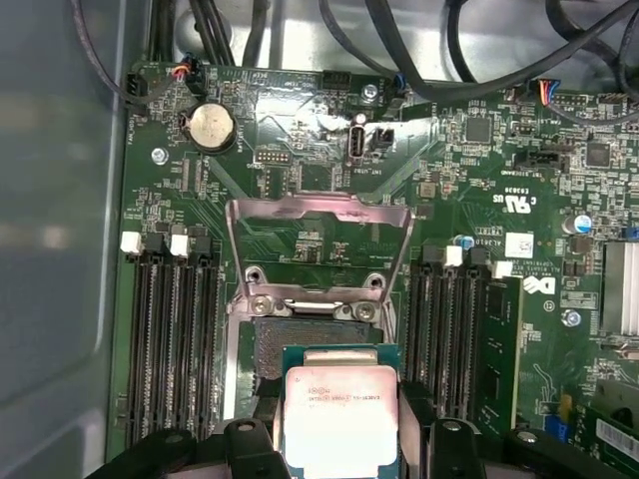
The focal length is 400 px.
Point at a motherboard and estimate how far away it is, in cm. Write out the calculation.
Position in the image: (473, 219)
Opposite edges: (119, 261), (631, 261)
Span in pixels = 631 - 119 = 512 px
Actual span: about 23.4 cm
Depth = focal length * actual span / span in pixels = 400 * 23.4 / 512 = 18.3 cm
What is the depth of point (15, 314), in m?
0.124
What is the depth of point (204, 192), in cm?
18.2
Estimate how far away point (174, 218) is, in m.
0.182
